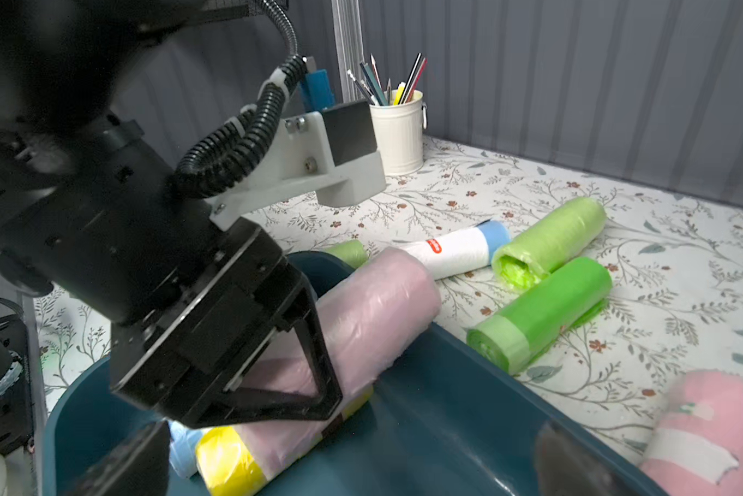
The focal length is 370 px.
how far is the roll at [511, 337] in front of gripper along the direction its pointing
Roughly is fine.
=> roughly 17 cm
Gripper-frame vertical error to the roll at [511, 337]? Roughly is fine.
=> 12 cm down
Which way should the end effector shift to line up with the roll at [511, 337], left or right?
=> right
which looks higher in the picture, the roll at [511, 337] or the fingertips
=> the roll at [511, 337]
